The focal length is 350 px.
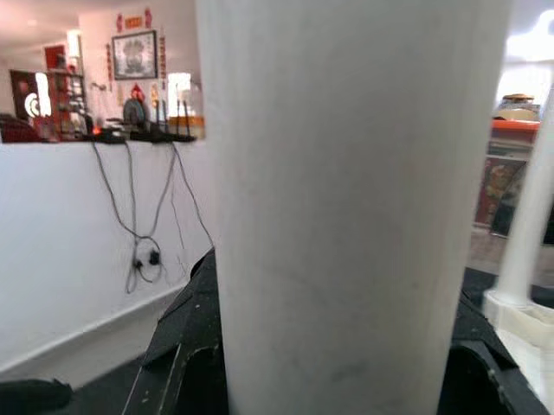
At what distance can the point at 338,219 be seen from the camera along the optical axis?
0.159ft

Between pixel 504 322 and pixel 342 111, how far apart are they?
1.737 ft

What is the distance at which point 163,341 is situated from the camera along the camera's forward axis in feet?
0.207

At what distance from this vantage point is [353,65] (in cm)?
4.3

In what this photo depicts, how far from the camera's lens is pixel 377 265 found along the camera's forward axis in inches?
2.00

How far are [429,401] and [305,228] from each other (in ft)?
0.133

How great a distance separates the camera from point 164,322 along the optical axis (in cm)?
6.8

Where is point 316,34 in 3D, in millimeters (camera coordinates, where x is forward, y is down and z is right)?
(42, -21, 5)

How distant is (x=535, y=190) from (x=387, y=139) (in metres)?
0.515

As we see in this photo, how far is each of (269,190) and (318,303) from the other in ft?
0.061

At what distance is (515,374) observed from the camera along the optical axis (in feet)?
0.204

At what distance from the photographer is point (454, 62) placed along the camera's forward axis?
4.5 cm

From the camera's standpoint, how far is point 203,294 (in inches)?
2.82

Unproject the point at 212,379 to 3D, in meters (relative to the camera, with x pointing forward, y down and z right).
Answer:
(0.062, 0.031, -0.012)

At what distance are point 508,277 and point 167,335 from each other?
540 millimetres

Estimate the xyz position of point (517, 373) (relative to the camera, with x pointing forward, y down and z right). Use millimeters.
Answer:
(62, 31, 43)

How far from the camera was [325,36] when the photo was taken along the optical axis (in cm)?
4.2
